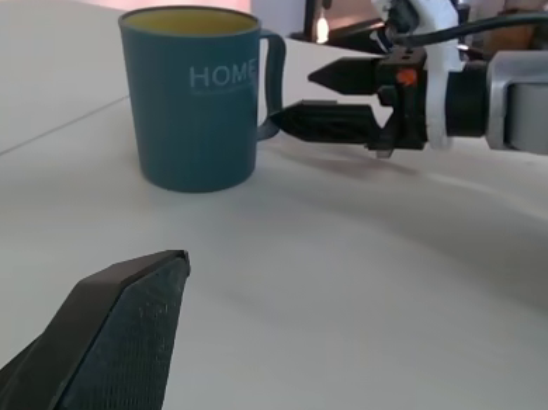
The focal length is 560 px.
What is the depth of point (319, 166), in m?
0.40
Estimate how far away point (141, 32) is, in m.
0.30
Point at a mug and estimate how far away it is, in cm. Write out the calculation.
Position in the image: (196, 98)
Edge pixels: (129, 98), (256, 98)
Apparent size = 256 - 129 = 127 px
Actual size ≈ 7.6 cm
Depth = focal length · actual size / apparent size = 560 · 7.6 / 127 = 33.5 cm
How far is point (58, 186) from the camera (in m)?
0.35
